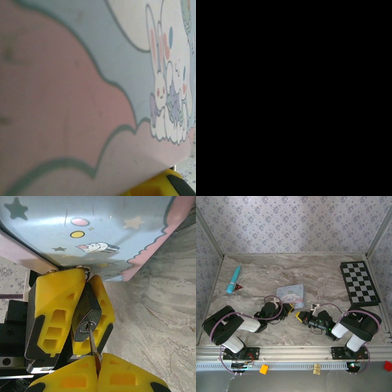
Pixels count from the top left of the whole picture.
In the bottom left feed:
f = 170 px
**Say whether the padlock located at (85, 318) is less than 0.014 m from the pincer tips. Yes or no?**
no

